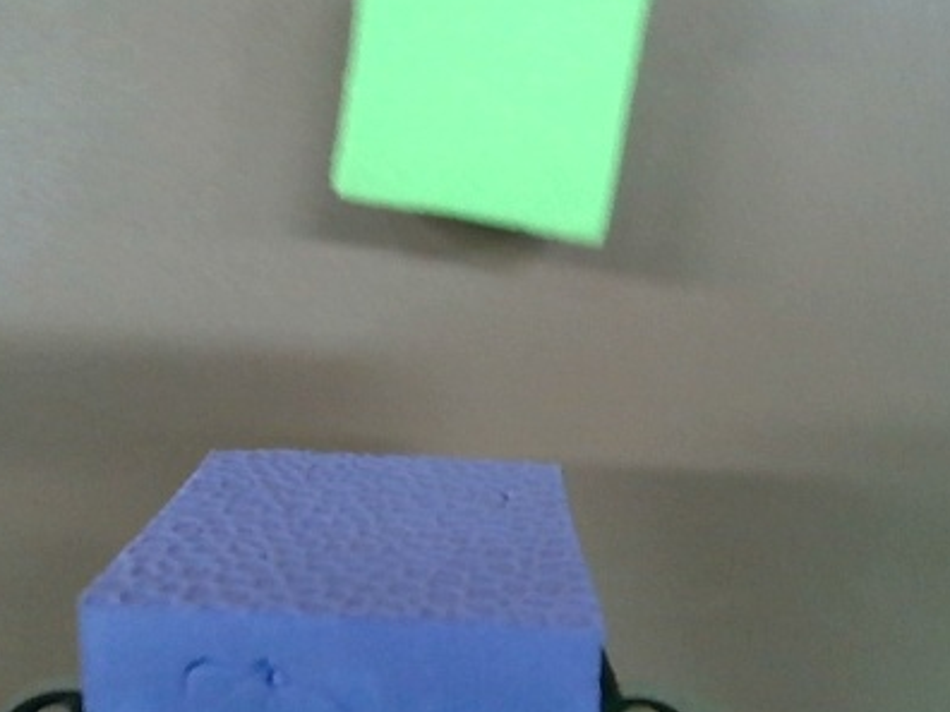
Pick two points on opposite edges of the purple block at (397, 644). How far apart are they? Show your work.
Physical size ≈ 5.8 cm
Opposite edges: (79, 629), (601, 654)
Apparent size = sqrt((601 - 79)^2 + (654 - 629)^2) = 523 px
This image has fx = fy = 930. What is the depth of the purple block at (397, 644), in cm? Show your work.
Depth = focal length * physical size / apparent size = 930 * 5.8 / 523 = 10.3 cm
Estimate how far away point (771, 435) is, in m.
0.263
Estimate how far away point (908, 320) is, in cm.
25.5
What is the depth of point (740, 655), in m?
0.276
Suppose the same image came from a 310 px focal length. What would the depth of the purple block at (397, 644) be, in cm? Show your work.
Depth = focal length * physical size / apparent size = 310 * 5.8 / 523 = 3.4 cm
